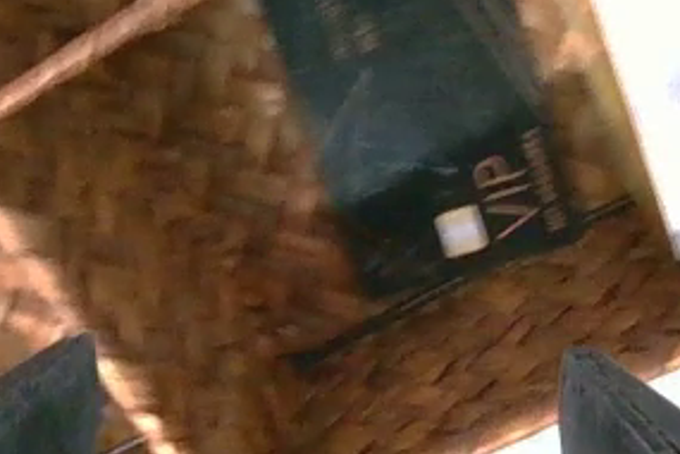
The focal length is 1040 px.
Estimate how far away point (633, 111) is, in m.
0.18
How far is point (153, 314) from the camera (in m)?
0.20
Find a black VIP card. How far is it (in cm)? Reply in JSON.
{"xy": [390, 10], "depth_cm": 23.3}
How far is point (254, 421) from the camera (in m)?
0.21
